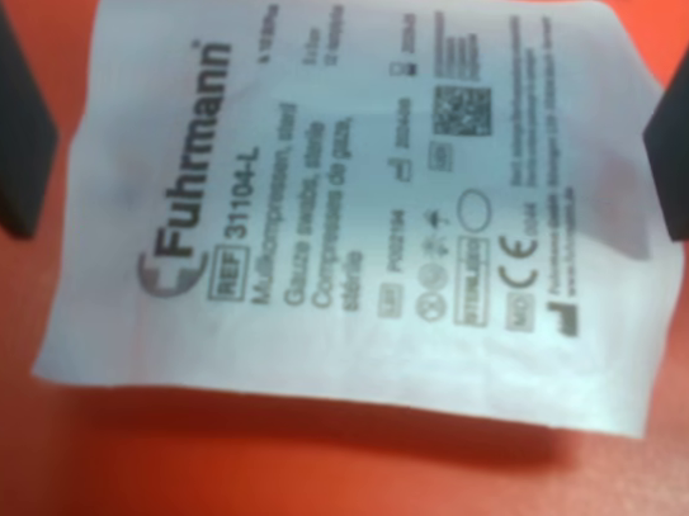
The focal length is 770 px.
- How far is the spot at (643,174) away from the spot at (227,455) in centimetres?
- ~7.5 cm
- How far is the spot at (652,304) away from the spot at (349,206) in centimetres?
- ~4.2 cm
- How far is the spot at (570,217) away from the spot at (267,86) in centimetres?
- ~4.7 cm
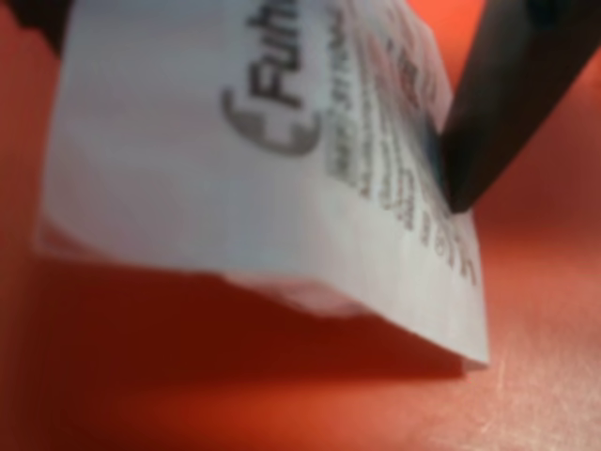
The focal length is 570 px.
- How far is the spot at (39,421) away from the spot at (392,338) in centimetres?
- ~6.4 cm
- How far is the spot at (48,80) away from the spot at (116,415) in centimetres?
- ~7.7 cm
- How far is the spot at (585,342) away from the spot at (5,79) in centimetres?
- ~13.3 cm
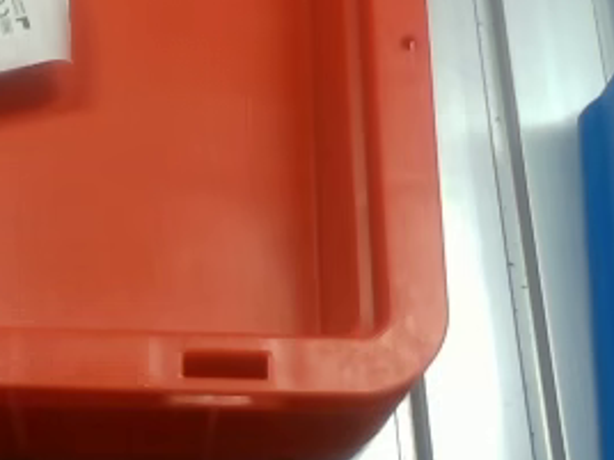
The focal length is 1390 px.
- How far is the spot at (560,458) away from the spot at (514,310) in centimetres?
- ~4.8 cm
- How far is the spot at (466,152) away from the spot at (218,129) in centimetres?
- ~8.1 cm
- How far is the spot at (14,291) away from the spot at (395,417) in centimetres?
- ~12.3 cm
